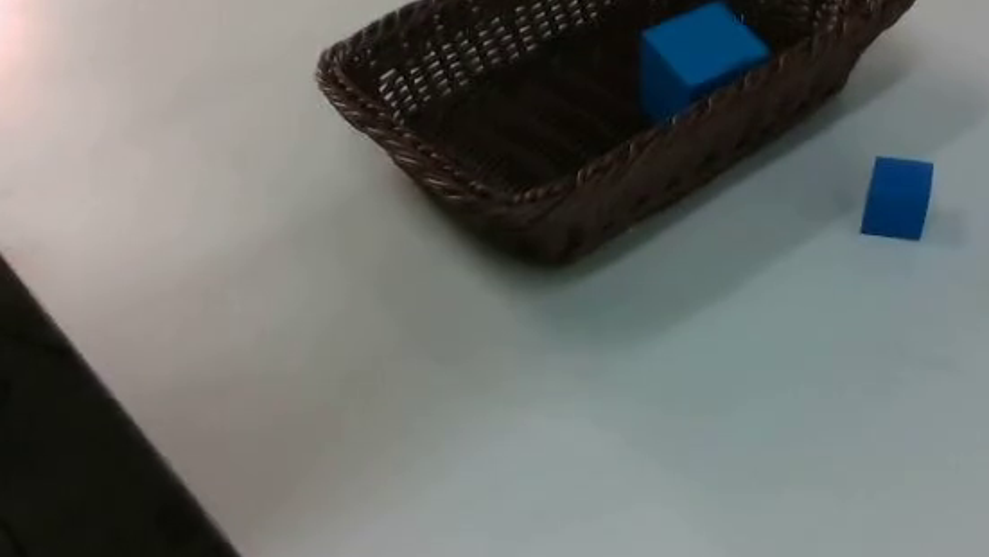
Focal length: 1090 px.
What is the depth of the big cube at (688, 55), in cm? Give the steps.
Real size ≈ 6.4 cm
Edge pixels: (639, 87), (742, 22)
Size in the image = sqrt((742 - 639)^2 + (87 - 22)^2) = 122 px
Distance from the camera = focal length * real size / size in the image = 1090 * 6.4 / 122 = 57.2 cm
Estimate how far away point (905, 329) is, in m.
0.519
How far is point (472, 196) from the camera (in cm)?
49.4
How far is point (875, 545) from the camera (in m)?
0.443
